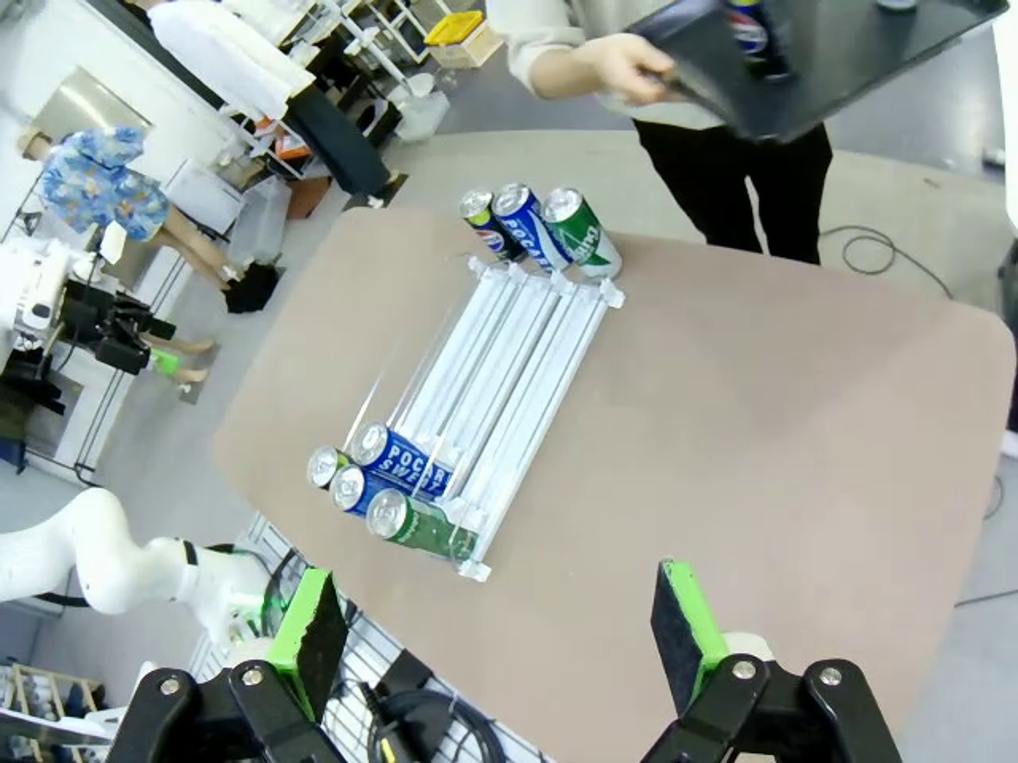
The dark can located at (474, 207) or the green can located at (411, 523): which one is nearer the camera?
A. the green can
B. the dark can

A

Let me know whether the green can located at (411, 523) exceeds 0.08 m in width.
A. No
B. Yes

A

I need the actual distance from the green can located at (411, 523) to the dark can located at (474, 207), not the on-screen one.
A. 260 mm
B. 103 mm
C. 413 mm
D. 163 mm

C

